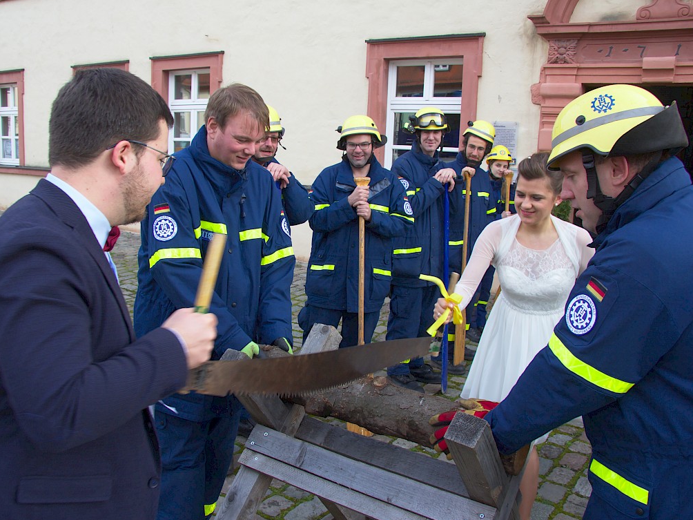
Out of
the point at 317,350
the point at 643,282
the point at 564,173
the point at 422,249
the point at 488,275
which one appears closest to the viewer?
the point at 643,282

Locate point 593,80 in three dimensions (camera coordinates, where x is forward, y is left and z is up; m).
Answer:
(7.84, -2.99, 2.17)

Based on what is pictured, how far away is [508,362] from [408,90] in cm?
703

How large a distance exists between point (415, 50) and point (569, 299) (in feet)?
26.5

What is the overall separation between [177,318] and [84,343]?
9.2 inches

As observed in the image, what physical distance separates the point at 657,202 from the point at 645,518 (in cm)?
88

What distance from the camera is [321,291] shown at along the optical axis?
5026mm

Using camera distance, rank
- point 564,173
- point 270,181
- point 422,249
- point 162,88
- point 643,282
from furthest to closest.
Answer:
point 162,88 > point 422,249 > point 270,181 > point 564,173 > point 643,282

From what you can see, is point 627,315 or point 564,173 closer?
point 627,315

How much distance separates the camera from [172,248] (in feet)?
8.67

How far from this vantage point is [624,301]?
1.69m

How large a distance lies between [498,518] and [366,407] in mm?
622

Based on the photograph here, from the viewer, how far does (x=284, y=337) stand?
3022 mm

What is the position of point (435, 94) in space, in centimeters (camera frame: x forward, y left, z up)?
(954, -132, 245)

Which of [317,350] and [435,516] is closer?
[435,516]

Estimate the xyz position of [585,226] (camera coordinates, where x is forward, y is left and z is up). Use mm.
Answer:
(2221, -820, 114)

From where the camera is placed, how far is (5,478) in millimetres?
1418

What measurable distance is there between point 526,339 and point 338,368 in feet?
5.07

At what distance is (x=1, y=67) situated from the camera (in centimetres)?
1547

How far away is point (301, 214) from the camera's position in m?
4.35

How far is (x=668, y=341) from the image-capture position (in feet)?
5.54

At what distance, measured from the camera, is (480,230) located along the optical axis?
6532 millimetres

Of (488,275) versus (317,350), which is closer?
(317,350)
